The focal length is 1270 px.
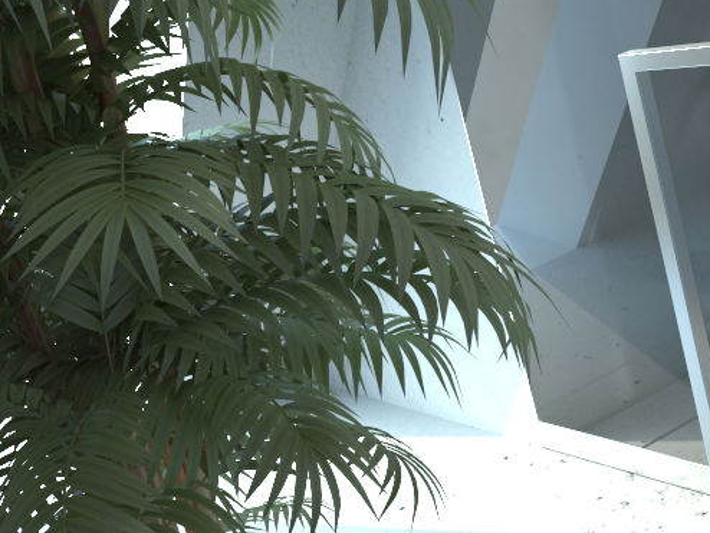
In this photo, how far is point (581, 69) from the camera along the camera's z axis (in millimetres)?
2326

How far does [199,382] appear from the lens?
1.17 m

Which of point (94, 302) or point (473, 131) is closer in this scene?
point (94, 302)

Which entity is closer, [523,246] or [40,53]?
[40,53]

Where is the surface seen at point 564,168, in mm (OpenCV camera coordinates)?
(390, -185, 2456)

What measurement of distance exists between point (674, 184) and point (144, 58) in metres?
1.22

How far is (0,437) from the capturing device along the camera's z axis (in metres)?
1.31

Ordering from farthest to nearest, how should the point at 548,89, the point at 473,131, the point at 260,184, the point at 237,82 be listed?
the point at 473,131, the point at 548,89, the point at 237,82, the point at 260,184

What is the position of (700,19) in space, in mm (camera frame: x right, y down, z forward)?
(543, -393, 2079)

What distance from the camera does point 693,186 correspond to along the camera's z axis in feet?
7.28

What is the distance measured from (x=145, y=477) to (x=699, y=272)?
130 centimetres

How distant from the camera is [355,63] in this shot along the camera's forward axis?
2.88 metres

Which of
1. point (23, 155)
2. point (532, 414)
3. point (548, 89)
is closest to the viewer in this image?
point (23, 155)

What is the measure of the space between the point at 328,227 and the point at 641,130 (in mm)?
1116

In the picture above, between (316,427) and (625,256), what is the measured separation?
57.3 inches

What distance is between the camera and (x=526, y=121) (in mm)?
2492

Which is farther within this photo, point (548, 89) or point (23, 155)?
point (548, 89)

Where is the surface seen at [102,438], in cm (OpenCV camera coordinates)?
(-21, 14, 105)

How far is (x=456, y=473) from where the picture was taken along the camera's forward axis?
280cm

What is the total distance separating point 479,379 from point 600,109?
83 centimetres

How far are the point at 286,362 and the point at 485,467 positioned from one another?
5.39 feet

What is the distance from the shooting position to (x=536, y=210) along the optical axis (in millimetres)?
2563

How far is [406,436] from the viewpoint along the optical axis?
3066mm
